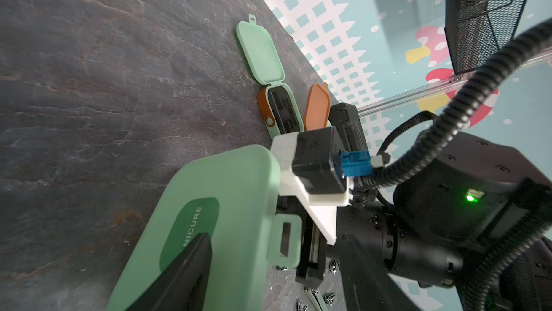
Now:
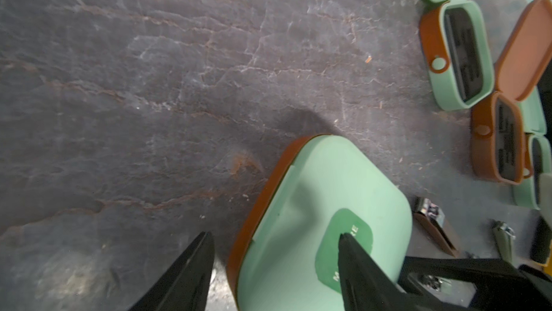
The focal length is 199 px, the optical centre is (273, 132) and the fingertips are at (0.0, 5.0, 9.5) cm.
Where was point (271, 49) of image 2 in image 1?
[144, 125]
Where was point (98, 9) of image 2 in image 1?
out of view
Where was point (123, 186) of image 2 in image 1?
out of view
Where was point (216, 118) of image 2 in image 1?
[95, 184]
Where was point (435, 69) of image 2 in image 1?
[268, 125]
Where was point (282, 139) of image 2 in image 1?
[157, 190]
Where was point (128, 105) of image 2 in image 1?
out of view
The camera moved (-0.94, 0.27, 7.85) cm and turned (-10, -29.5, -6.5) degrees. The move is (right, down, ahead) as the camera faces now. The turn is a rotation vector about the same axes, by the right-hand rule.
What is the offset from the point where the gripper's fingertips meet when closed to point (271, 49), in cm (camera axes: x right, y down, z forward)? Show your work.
Same point in image 1: (144, 125)
Lens distortion: small, but non-square pixels can throw off triangulation
Depth ≈ 13.3 cm
Right of the camera ≈ -0.1 cm
Down from the camera ≈ -5.2 cm
Offset = (right, down, depth) - fingertips = (-0.1, -5.2, 13.3) - (0.0, 5.0, 9.5) = (-0.1, -10.2, 3.8) cm
Between the fingers? no
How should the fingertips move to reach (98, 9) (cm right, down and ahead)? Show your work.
Same point in image 1: out of view, so can't triangulate
Depth ≈ 9.3 cm
Right of the camera ≈ -8.2 cm
Down from the camera ≈ -5.4 cm
Offset = (right, down, depth) - fingertips = (-8.2, -5.4, 9.3) - (0.0, 5.0, 9.5) = (-8.2, -10.4, -0.2) cm
Between the fingers? no
